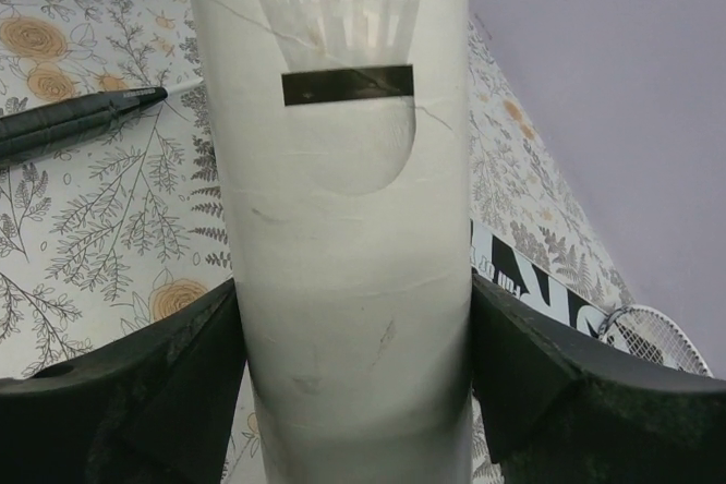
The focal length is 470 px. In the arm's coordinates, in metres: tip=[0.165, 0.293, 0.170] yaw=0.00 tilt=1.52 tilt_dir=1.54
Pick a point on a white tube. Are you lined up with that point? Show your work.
White tube: pixel (346, 172)
Where the gripper would land if lowered straight down: (201, 409)
Offset right in the image ≈ -0.034 m (measured in the arm's xy plane; from this camera angle, the point appears right of the landing spot)
Offset up in the image ≈ -0.008 m (measured in the arm's xy plane; from this camera angle, the point appears above the landing spot)
Image right, in the arm's axes = (cos(yaw), sin(yaw)) = (cos(0.00), sin(0.00)) = (1.000, 0.000)
Image up, in the arm's axes = (-sin(yaw), cos(yaw)) = (0.000, 1.000)
Move = offset right × image right + offset up × image up = -0.034 × (1.000, 0.000) + (-0.008) × (0.000, 1.000) = (-0.034, -0.008) m
New position = tip + move = (0.165, 0.293) + (-0.034, -0.008) = (0.131, 0.285) m
Length of the move = √((-0.034)² + (-0.008)²) = 0.035 m
Lined up (within 0.02 m)? 0.035 ≥ 0.02, so no
